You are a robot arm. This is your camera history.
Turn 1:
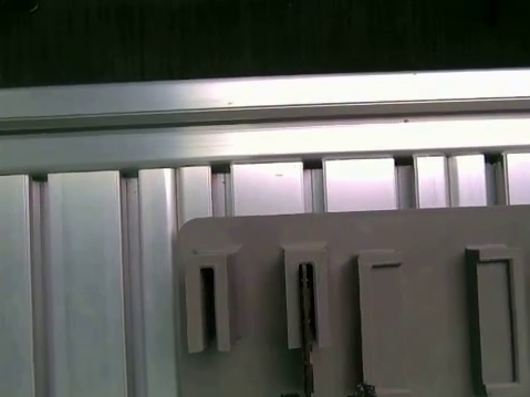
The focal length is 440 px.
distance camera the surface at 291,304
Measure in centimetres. ~16.2 cm
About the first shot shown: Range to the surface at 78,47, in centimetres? ~104.9 cm
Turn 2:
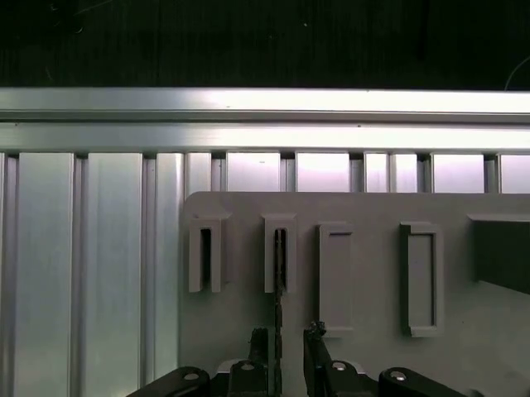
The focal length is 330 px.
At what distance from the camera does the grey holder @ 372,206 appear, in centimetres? ~18.2 cm
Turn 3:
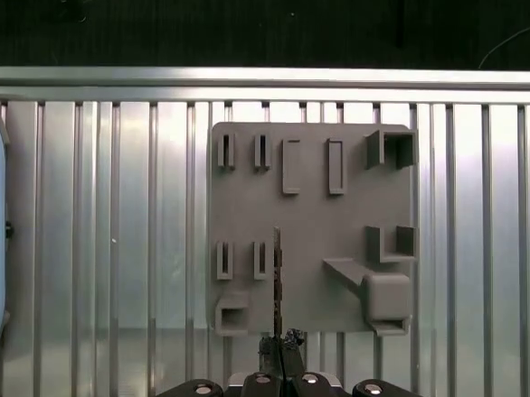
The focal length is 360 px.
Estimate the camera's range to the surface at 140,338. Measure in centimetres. ~36.8 cm
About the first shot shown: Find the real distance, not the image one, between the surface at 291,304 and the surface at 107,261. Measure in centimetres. ~8.3 cm
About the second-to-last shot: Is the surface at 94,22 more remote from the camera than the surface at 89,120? yes
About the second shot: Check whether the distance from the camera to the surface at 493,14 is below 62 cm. no
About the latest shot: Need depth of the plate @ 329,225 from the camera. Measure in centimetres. ~37.4 cm
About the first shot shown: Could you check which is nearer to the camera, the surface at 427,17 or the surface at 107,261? the surface at 107,261
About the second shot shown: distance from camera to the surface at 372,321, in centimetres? ~18.1 cm
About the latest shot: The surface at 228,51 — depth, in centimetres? ~119.6 cm
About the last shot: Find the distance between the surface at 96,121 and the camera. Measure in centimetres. ~37.6 cm
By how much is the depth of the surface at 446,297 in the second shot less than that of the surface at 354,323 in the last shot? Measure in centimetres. 19.2 cm
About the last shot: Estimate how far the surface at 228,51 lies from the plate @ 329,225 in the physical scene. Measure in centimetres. ~99.0 cm
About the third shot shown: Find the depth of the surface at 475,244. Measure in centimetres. ~38.8 cm
